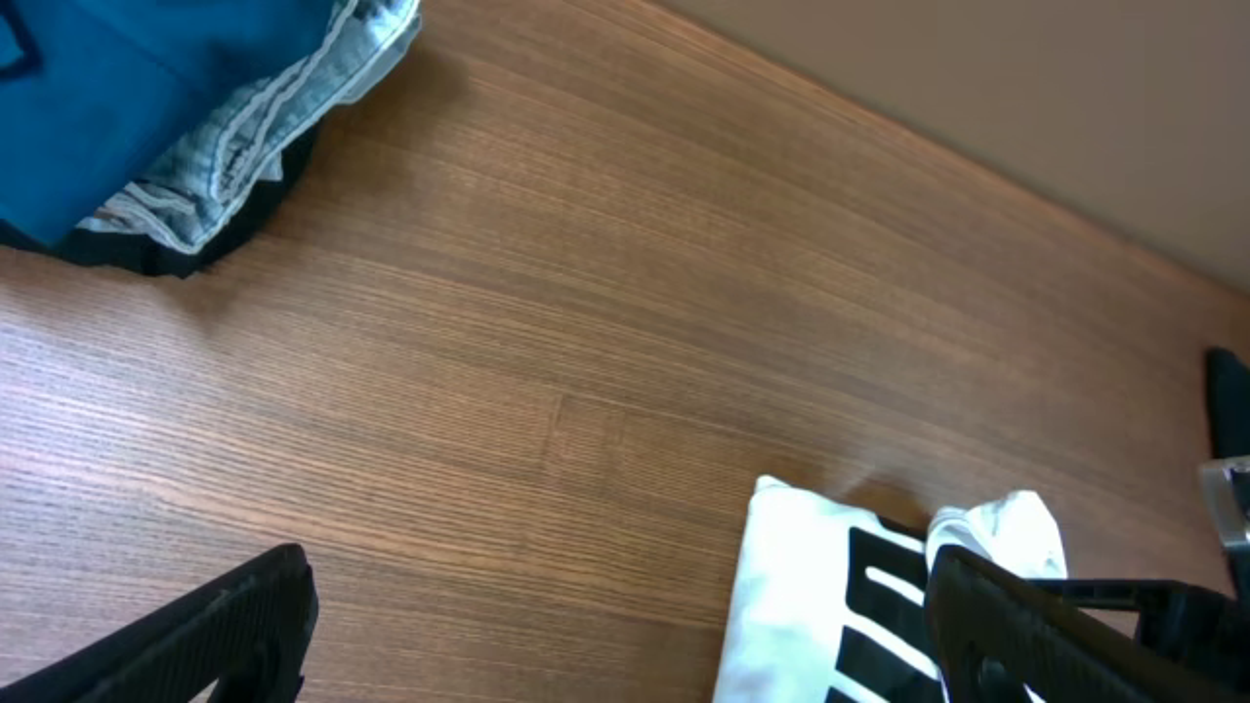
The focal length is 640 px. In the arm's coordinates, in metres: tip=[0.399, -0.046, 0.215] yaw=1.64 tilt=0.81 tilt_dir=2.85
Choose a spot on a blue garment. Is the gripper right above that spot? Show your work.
Blue garment: at (141, 61)
Going straight down, the gripper lands at: (455, 553)
Offset right in the picture ≈ -0.127 m
Offset up in the picture ≈ 0.156 m
Picture right, in the arm's axes = (cos(yaw), sin(yaw)) = (cos(1.64), sin(1.64)) = (-0.069, 0.998)
Picture up, in the arm's axes = (-sin(yaw), cos(yaw)) = (-0.998, -0.069)
Move = offset right × picture right + offset up × picture up = -0.127 × (-0.069, 0.998) + 0.156 × (-0.998, -0.069) = (-0.147, -0.138) m
New position = tip + move = (0.399, -0.046) + (-0.147, -0.138) = (0.252, -0.184) m
Length of the move = √((-0.147)² + (-0.138)²) = 0.202 m
Lined up (within 0.02 m)? 0.202 ≥ 0.02, so no
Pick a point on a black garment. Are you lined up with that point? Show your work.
Black garment: at (127, 252)
Going straight down, the gripper lands at: (455, 553)
Offset right in the picture ≈ -0.146 m
Offset up in the picture ≈ 0.118 m
Picture right, in the arm's axes = (cos(yaw), sin(yaw)) = (cos(1.64), sin(1.64)) = (-0.069, 0.998)
Picture up, in the arm's axes = (-sin(yaw), cos(yaw)) = (-0.998, -0.069)
Move = offset right × picture right + offset up × picture up = -0.146 × (-0.069, 0.998) + 0.118 × (-0.998, -0.069) = (-0.108, -0.154) m
New position = tip + move = (0.399, -0.046) + (-0.108, -0.154) = (0.291, -0.200) m
Length of the move = √((-0.108)² + (-0.154)²) = 0.188 m
Lined up (within 0.02 m)? 0.188 ≥ 0.02, so no
